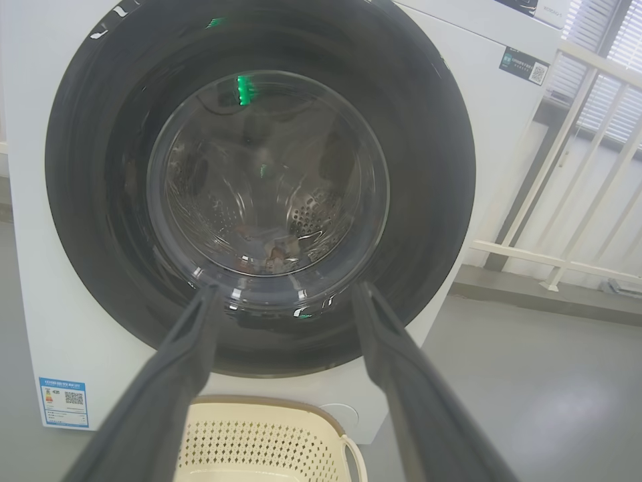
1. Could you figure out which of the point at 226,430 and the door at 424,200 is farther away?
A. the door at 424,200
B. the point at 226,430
B
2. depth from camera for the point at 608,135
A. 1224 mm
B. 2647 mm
A
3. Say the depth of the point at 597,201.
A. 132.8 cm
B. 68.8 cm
A
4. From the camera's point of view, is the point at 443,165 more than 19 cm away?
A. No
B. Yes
B
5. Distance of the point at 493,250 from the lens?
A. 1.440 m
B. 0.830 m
A
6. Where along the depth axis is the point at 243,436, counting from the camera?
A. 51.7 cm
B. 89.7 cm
A
